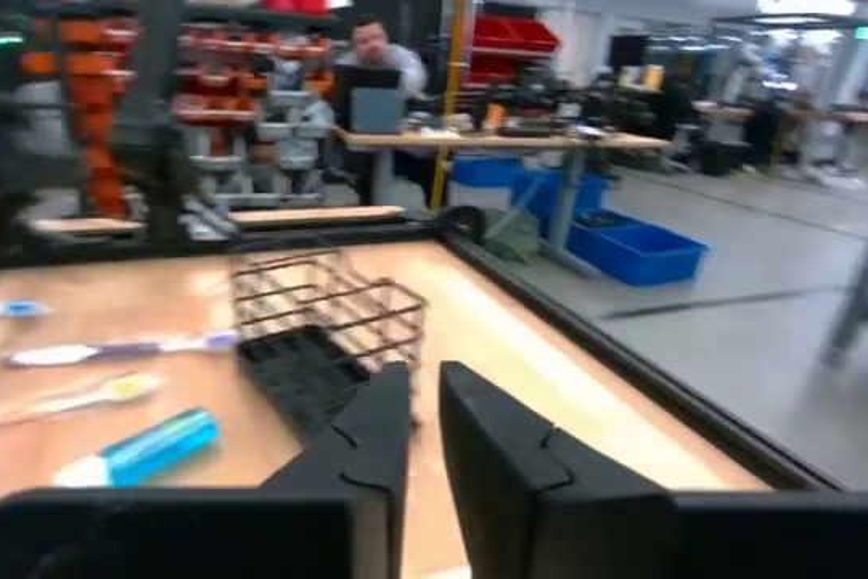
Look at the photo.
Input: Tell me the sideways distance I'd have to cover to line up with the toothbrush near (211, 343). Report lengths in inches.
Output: Roughly 6.0 inches left.
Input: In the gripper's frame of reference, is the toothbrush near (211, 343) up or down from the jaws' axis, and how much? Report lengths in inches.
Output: Move 5.8 inches down.
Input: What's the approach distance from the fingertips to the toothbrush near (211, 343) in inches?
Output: Roughly 12.5 inches ahead of the tips.
